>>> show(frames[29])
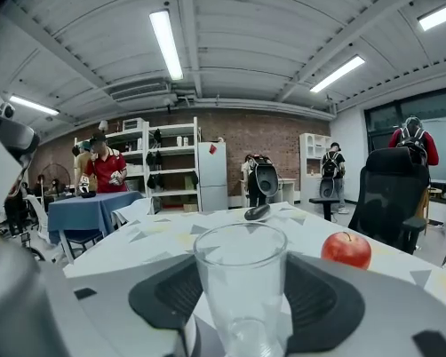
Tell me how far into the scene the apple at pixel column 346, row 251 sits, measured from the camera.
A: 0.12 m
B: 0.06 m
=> A
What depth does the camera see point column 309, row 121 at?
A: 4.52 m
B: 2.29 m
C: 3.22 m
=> C
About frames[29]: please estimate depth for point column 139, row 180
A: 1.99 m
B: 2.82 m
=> B
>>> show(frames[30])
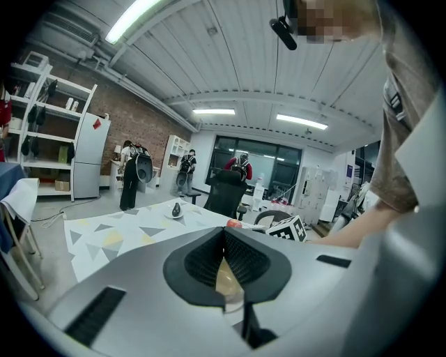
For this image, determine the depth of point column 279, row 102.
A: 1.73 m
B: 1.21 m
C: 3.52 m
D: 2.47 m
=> A
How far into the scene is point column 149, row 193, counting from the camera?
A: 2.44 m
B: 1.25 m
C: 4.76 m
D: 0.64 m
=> A
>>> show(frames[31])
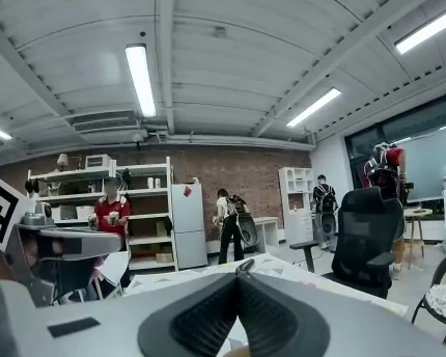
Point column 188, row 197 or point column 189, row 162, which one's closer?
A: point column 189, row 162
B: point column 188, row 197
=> B
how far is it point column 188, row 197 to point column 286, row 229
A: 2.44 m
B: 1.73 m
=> A
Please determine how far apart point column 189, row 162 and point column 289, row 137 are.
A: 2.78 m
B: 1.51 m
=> A
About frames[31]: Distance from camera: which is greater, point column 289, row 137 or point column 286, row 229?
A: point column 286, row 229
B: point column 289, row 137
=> B
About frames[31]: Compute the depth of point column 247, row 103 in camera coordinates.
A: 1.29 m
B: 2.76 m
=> B
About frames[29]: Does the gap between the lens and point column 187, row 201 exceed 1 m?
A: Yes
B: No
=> A
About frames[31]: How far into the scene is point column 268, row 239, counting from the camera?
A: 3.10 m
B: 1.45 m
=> A
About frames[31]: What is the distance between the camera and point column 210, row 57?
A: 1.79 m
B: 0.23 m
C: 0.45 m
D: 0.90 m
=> A
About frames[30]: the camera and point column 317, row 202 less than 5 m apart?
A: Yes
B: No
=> A
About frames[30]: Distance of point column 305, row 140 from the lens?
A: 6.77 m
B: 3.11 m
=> B
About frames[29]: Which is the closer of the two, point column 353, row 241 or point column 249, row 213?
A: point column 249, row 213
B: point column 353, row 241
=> B
